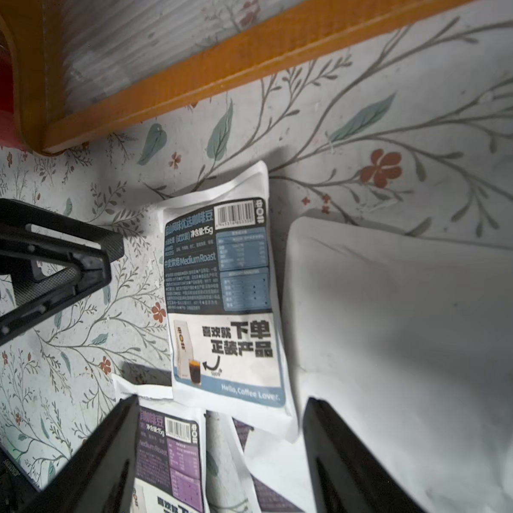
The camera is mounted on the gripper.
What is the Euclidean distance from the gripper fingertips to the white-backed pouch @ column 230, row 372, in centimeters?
6.3
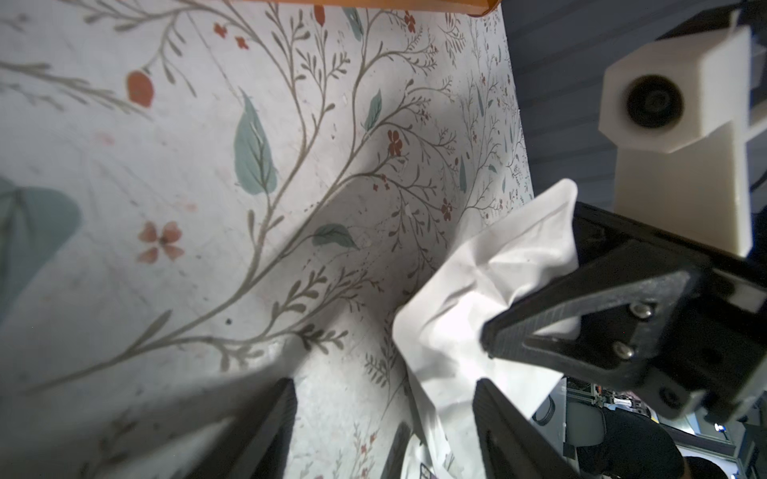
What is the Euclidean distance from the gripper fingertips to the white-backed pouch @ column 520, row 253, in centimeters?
7.1
